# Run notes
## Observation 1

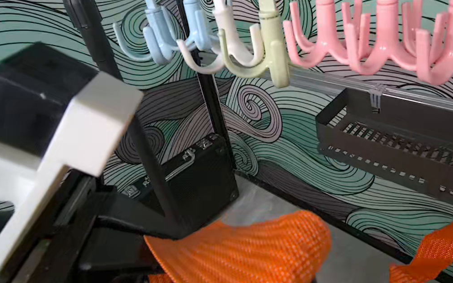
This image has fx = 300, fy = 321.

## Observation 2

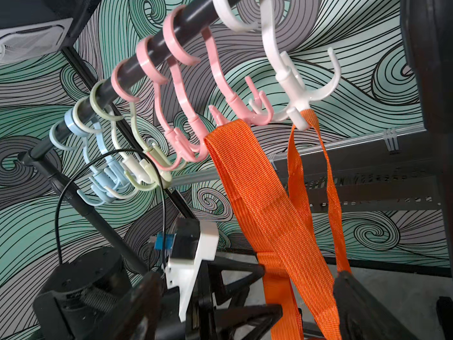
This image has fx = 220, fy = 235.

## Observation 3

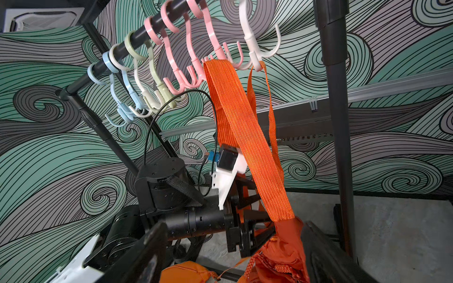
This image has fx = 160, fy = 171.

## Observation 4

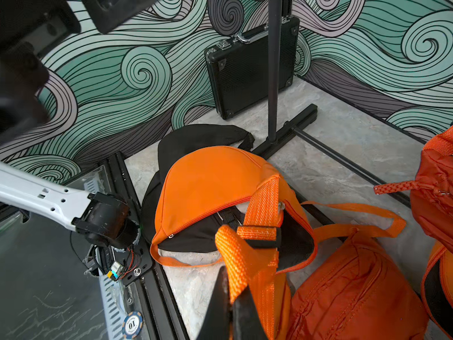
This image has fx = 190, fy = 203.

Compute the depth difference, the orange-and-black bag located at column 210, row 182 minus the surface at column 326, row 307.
5.4 inches

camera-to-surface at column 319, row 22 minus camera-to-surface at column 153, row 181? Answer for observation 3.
-2.0 inches

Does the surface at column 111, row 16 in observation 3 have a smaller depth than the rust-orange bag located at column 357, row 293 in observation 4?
No

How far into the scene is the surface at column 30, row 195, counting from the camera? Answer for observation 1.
5.7 inches

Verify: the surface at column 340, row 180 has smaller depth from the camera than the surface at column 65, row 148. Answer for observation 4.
Yes

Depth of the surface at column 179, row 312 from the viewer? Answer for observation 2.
9.4 inches

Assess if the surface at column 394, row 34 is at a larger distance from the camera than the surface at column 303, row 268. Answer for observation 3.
Yes

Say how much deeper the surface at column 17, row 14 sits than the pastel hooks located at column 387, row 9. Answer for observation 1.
19.9 inches

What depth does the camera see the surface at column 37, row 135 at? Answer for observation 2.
27.5 inches

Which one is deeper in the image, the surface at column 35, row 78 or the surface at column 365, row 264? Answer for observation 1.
The surface at column 365, row 264

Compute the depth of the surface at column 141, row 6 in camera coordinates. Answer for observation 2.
21.7 inches

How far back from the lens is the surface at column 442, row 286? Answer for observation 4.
10.8 inches

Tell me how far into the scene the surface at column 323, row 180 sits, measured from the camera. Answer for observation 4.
19.4 inches

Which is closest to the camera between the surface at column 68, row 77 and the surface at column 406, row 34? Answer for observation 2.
The surface at column 406, row 34

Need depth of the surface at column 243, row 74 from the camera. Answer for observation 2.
20.6 inches

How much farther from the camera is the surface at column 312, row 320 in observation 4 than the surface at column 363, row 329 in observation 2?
9.8 inches

